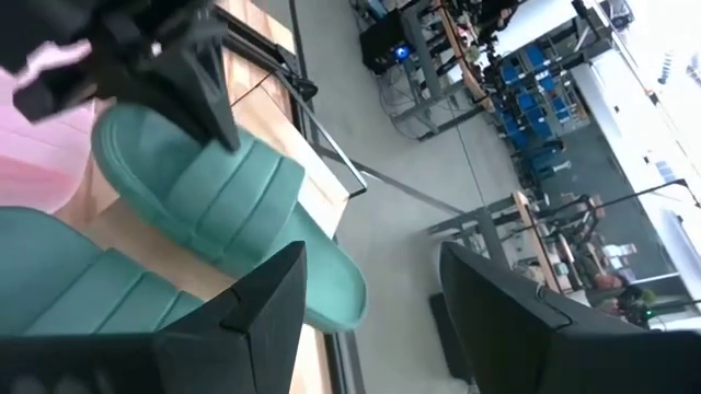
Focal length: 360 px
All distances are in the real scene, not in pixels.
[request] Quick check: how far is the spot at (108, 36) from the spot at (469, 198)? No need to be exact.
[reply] 460 cm.
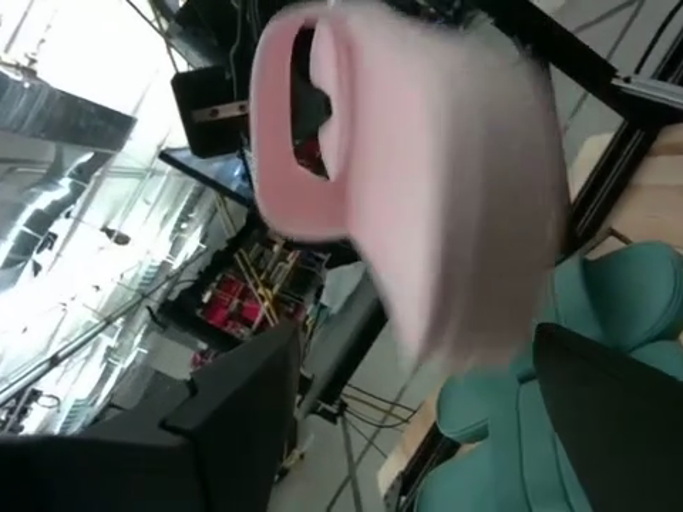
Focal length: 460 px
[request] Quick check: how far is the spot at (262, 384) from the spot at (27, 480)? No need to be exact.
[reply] 4 cm.
